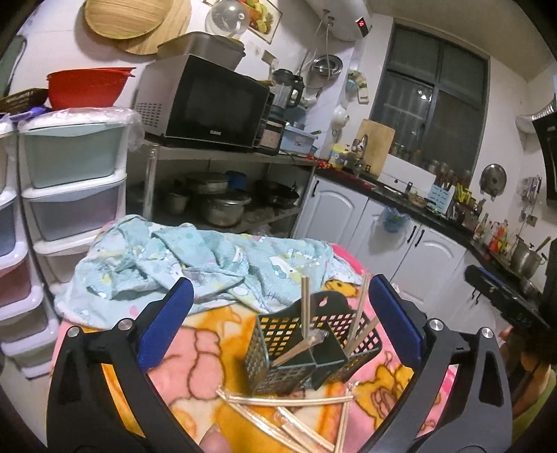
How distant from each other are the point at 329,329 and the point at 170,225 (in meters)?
0.754

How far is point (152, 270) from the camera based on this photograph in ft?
1.115

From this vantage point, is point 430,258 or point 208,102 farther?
point 430,258

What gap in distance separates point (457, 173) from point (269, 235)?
176.1 cm

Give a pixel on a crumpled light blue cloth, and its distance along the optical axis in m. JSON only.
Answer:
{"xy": [181, 258], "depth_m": 0.413}

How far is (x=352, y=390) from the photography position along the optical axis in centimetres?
26.7

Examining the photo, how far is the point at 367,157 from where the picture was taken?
173.2cm

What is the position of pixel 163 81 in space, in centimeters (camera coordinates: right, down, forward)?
(-35.2, -43.3, 48.4)

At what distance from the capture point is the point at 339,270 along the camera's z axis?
61.7cm

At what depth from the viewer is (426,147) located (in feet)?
5.097

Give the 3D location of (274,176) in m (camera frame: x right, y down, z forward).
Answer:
(-0.029, -0.350, 1.640)

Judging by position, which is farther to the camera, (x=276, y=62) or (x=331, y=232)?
(x=331, y=232)

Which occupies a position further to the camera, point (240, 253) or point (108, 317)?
point (240, 253)

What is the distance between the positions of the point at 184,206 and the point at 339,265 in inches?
27.46

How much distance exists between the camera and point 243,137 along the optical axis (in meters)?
0.758

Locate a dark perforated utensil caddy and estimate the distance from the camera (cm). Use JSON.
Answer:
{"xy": [275, 335], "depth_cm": 26.8}

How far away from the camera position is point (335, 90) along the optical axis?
1.503m

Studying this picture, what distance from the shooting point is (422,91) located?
1458mm

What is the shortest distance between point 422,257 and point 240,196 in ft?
4.008
